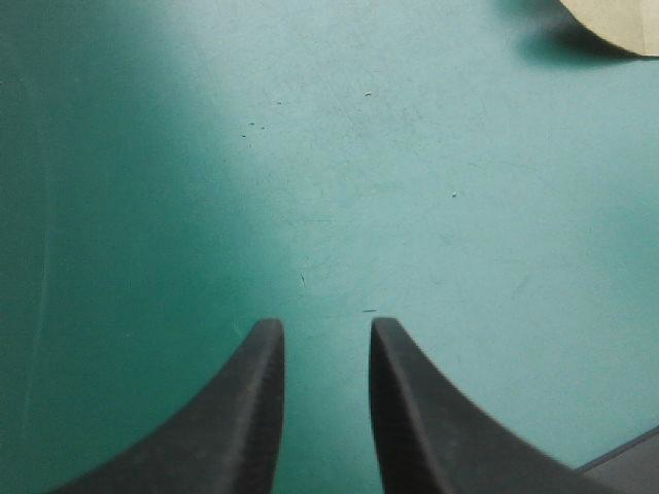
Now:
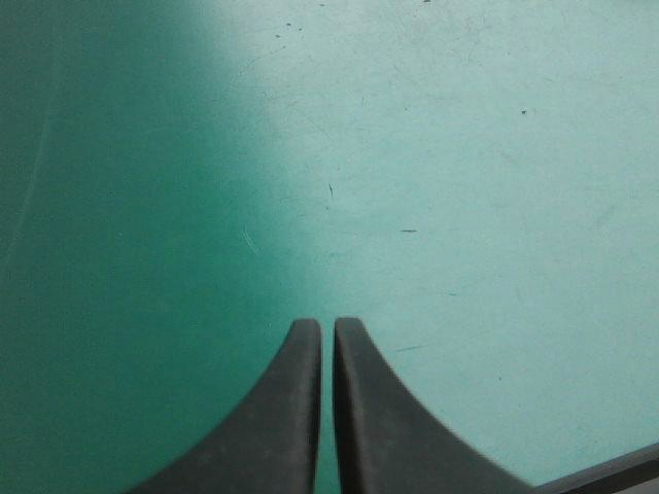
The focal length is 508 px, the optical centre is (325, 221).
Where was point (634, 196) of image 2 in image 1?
[545, 265]
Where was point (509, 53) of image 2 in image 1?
[439, 141]
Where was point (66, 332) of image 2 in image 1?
[93, 429]
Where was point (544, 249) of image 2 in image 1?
[477, 318]
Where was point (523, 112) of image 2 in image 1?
[454, 196]
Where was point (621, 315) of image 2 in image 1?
[539, 370]
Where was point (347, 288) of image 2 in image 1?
[324, 367]
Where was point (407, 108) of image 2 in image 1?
[359, 198]
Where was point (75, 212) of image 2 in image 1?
[86, 318]
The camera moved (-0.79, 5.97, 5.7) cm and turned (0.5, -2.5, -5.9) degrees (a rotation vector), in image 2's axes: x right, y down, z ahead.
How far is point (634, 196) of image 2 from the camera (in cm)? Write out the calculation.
Match in image 1: (545, 265)
Lens distortion: small
Corrected for the turn = (545, 265) rotated by (-0.5, 2.5, 5.9) degrees = (566, 294)
Disparity in y = 294 - 196 = 98 px
Pixels from centre = 294 - 221 = 73 px
Depth = (focal length * move down - pixels from centre * move ahead) / disparity = (508 * 5.97 - 73 * 5.7) / 98 = (3032.76 - 416.1) / 98 = 2616.66 / 98 = 26.7 cm
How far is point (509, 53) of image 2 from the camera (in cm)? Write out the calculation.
Match in image 1: (439, 141)
Lens distortion: small
Corrected for the turn = (439, 141) rotated by (-0.5, 2.5, 5.9) degrees = (470, 158)
Disparity in y = 158 - 53 = 105 px
Pixels from centre = 158 - 221 = -63 px
Depth = (focal length * move down - pixels from centre * move ahead) / disparity = (508 * 5.97 - (-63) * 5.7) / 105 = (3032.76 - (-359.1)) / 105 = 3391.86 / 105 = 32.3 cm
